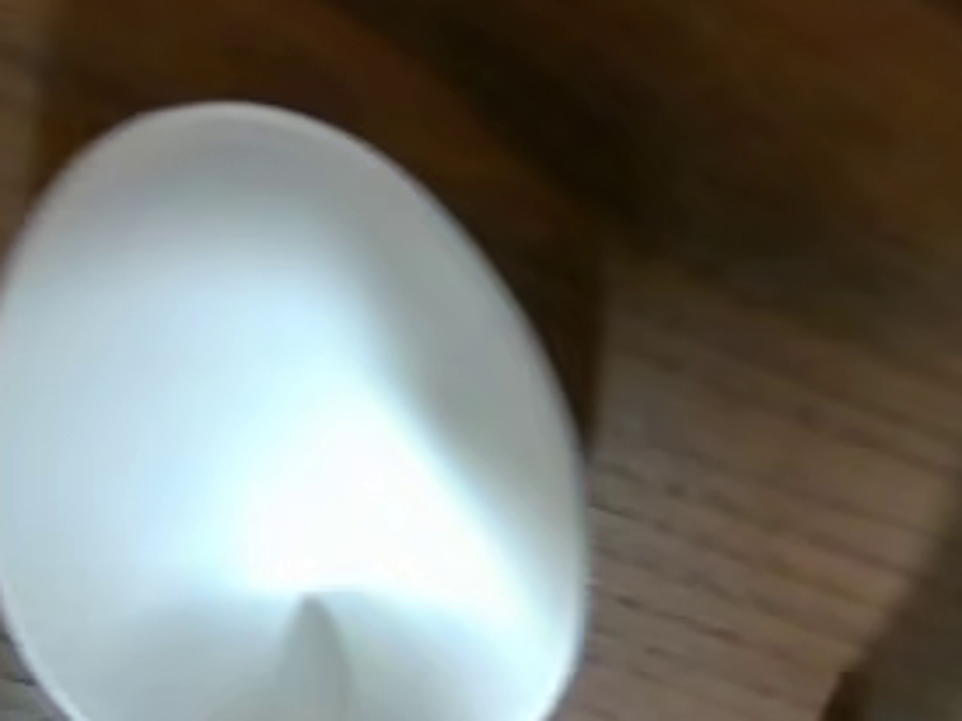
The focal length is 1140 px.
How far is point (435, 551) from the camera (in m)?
0.076
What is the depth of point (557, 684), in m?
0.082
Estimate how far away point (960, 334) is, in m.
0.075
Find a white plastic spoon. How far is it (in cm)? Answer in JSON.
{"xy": [271, 446], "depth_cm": 7.2}
